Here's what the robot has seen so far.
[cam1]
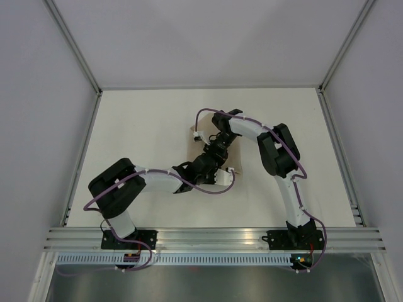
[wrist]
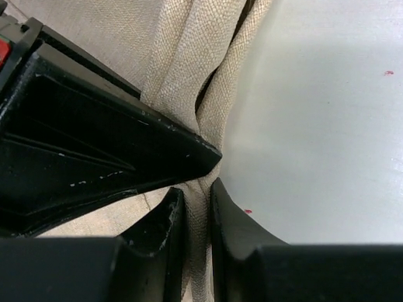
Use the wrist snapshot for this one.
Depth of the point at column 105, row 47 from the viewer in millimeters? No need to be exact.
158 millimeters
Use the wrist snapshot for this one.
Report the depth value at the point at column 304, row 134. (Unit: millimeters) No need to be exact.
118 millimeters
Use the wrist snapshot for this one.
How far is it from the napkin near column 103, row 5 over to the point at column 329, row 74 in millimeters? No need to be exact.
120 millimeters
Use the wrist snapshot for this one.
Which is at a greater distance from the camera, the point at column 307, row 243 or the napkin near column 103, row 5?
the napkin near column 103, row 5
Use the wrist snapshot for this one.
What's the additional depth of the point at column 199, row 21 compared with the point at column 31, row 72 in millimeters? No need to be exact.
32 millimeters
